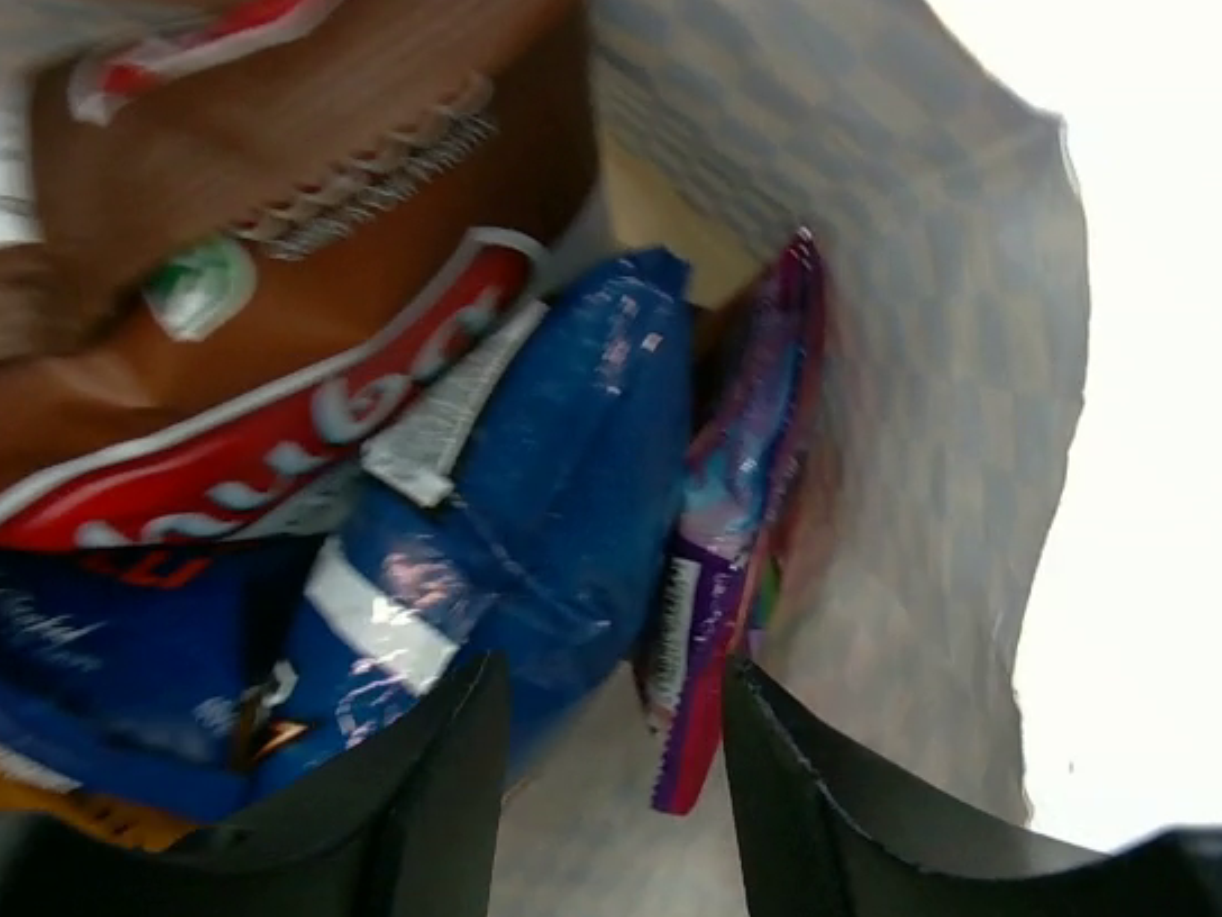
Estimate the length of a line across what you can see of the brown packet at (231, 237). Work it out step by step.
Physical size ≈ 8.7 cm
Opposite edges: (219, 67), (253, 533)
Size in the image = √((253 − 219)² + (533 − 67)²) = 467 px
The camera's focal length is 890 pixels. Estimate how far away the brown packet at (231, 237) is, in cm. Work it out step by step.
Depth = focal length × physical size ÷ size in the image = 890 × 8.7 ÷ 467 = 16.6 cm
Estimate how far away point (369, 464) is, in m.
0.178
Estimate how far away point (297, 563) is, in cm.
20.0
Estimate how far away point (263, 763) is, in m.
0.176
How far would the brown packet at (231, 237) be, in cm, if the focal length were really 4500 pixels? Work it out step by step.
Depth = focal length × physical size ÷ size in the image = 4500 × 8.7 ÷ 467 = 83.8 cm
